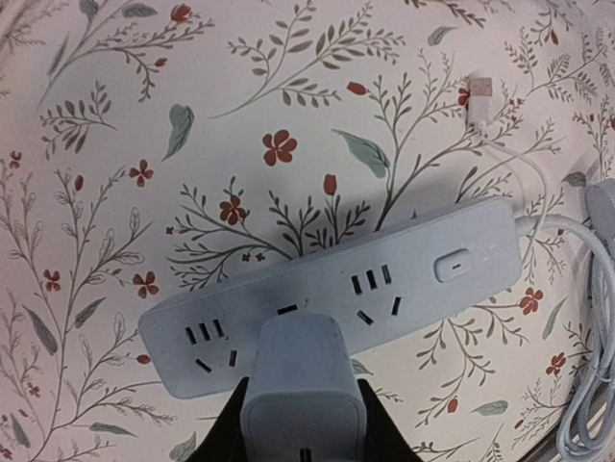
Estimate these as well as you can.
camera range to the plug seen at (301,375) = 67 millimetres
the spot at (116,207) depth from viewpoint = 145 millimetres
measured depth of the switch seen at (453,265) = 126 millimetres
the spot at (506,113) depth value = 154 millimetres
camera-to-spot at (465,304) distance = 129 millimetres
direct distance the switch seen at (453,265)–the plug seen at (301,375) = 87 millimetres
